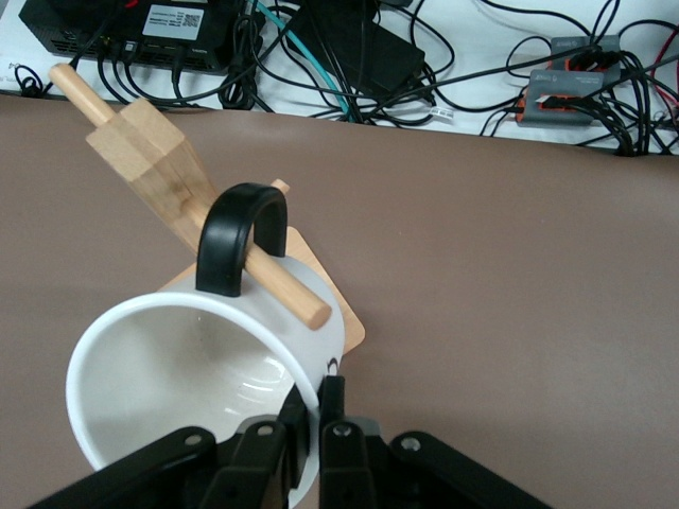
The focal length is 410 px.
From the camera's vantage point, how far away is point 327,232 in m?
0.50

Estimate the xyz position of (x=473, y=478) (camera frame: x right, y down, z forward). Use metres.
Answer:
(0.031, 0.052, 0.096)

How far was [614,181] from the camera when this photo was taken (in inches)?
20.53

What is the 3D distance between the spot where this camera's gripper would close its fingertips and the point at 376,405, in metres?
0.29

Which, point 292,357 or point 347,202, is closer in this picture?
point 292,357

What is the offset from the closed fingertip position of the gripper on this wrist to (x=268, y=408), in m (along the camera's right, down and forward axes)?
(-0.027, 0.014, 0.045)

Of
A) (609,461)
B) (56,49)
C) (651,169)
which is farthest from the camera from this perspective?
(56,49)

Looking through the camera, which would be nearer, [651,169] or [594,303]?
[594,303]

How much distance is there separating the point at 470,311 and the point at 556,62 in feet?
1.21

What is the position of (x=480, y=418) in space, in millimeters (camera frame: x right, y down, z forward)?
(146, 170, 436)

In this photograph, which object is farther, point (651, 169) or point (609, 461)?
point (651, 169)

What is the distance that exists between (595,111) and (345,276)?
350 mm

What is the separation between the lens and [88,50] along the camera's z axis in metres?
0.55

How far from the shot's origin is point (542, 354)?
456 mm

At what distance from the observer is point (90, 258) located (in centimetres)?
48.3

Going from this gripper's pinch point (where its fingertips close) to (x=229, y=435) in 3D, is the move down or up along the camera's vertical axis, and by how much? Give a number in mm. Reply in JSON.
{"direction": "down", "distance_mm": 22}

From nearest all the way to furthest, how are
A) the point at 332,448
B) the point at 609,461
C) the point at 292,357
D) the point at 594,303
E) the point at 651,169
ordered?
the point at 332,448 → the point at 292,357 → the point at 609,461 → the point at 594,303 → the point at 651,169

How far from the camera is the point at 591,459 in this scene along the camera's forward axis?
42.4cm

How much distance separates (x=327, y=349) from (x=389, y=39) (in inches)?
20.35

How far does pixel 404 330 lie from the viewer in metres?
0.46

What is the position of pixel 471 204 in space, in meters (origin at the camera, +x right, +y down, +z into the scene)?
(0.159, -0.068, 0.509)

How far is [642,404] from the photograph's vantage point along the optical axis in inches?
17.38

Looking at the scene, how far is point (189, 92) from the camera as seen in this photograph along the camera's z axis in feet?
1.83

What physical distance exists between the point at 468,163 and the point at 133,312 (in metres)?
0.47

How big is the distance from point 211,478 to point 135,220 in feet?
1.51

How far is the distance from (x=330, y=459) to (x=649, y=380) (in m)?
0.49

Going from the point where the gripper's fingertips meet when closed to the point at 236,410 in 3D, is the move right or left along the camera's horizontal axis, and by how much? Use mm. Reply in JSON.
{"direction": "left", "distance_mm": 43}
